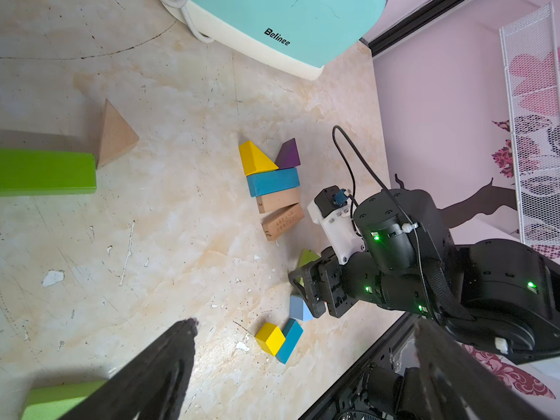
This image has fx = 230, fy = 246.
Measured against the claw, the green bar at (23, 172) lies left.
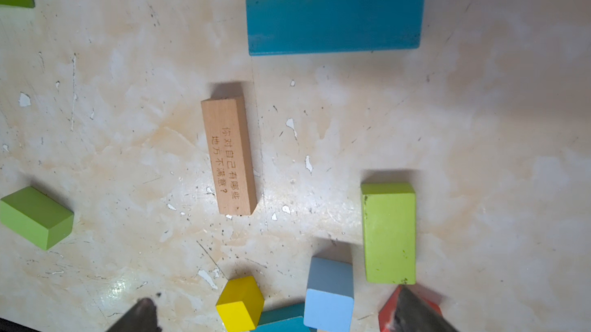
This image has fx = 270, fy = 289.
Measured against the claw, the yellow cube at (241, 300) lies left.
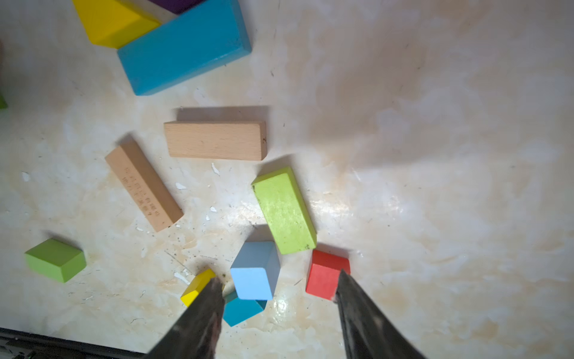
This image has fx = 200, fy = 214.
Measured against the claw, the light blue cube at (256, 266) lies left.
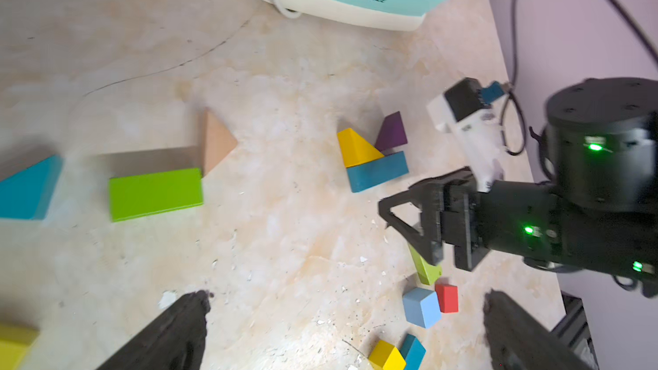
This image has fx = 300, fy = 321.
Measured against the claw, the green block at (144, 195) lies left.
